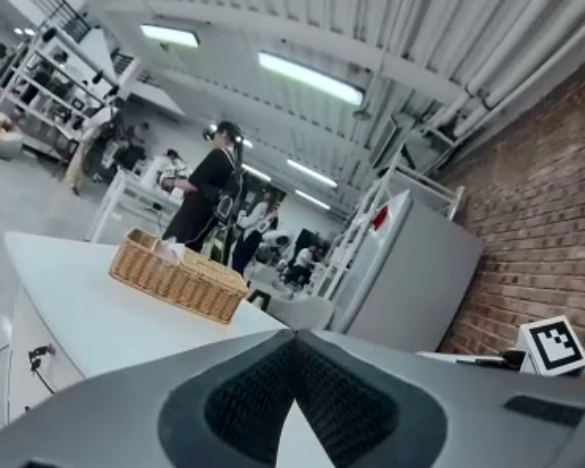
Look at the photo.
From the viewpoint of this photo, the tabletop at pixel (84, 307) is 31 centimetres away.
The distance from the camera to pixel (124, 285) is 44 centimetres.
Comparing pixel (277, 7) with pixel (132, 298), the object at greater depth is pixel (277, 7).
